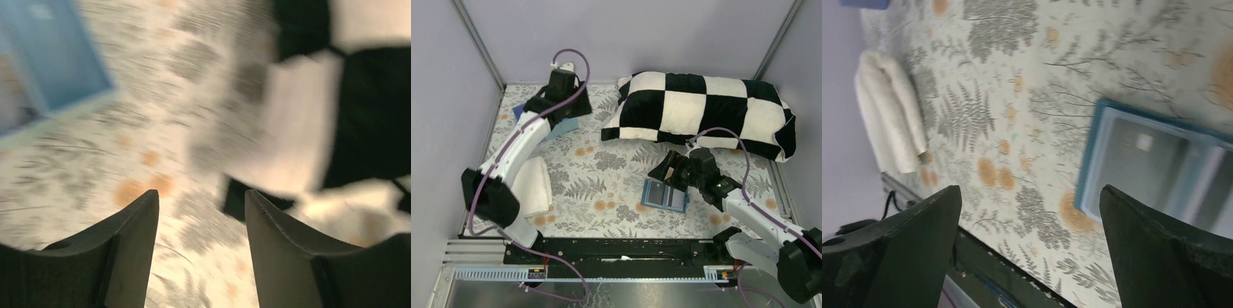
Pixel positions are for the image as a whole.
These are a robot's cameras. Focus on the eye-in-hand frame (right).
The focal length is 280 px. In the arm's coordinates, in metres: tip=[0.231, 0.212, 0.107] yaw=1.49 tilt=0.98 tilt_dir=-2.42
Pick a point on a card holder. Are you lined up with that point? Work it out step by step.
Card holder: pixel (1192, 179)
Spot straight below the gripper: (1118, 159)
Error right in the image ≈ 0.051 m
Error up in the image ≈ -0.004 m
Image right, in the arm's axes = (cos(yaw), sin(yaw)) = (cos(1.49), sin(1.49)) = (0.081, 0.997)
Image up, in the arm's axes = (-sin(yaw), cos(yaw)) = (-0.997, 0.081)
Move = error right × image right + error up × image up = 0.051 × (0.081, 0.997) + (-0.004) × (-0.997, 0.081) = (0.008, 0.051) m
New position = tip + move = (0.231, 0.212) + (0.008, 0.051) = (0.239, 0.263) m
Length of the move = √(0.008² + 0.051²) = 0.052 m
Lined up (within 0.02 m)? 0.052 ≥ 0.02, so no
